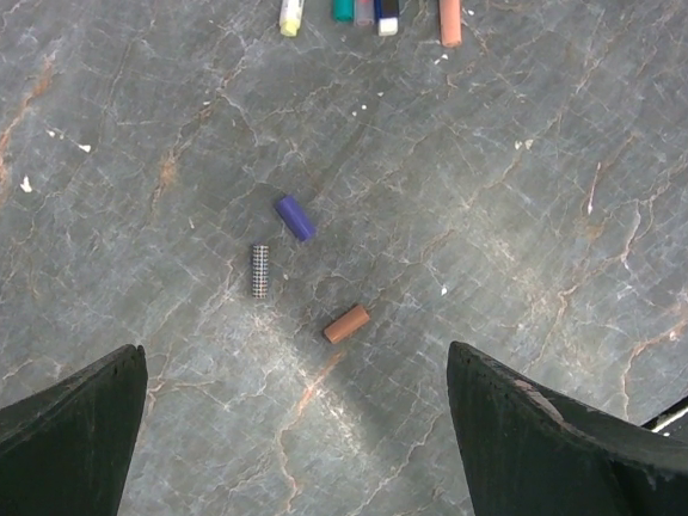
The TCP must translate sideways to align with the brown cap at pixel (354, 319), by 0.038 m to the right.
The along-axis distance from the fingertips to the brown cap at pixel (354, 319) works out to 0.121 m.
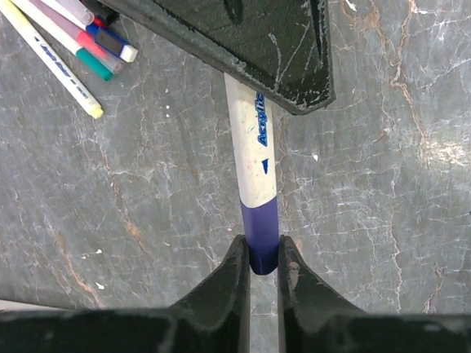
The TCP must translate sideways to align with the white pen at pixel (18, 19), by 0.208 m to the left.
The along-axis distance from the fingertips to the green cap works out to 0.197 m.
